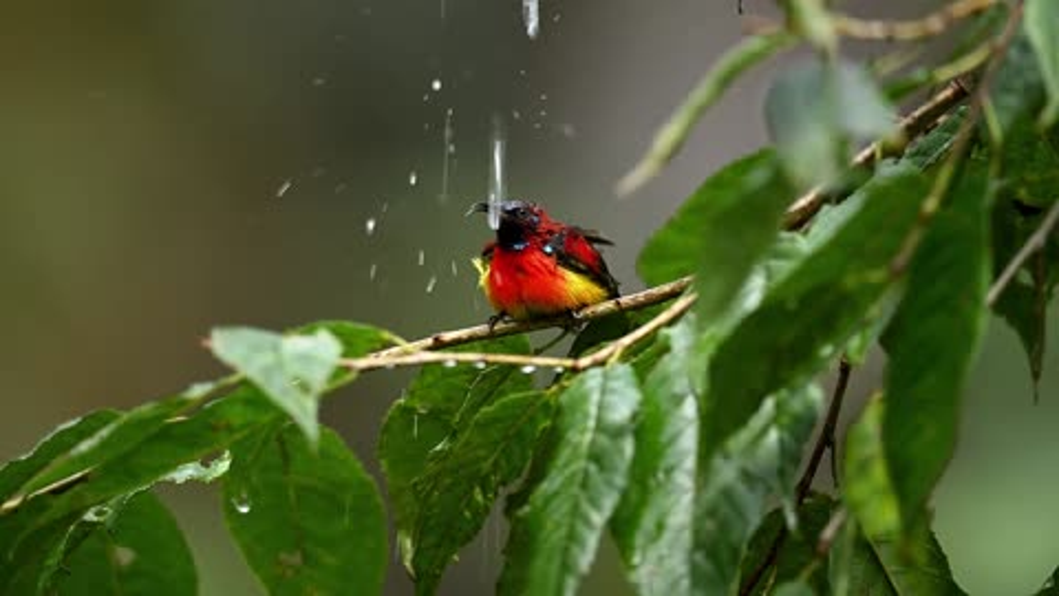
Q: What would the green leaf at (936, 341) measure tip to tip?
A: ~122 mm
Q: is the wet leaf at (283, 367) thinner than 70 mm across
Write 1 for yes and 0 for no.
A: 1
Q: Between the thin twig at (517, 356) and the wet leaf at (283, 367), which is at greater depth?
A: the thin twig
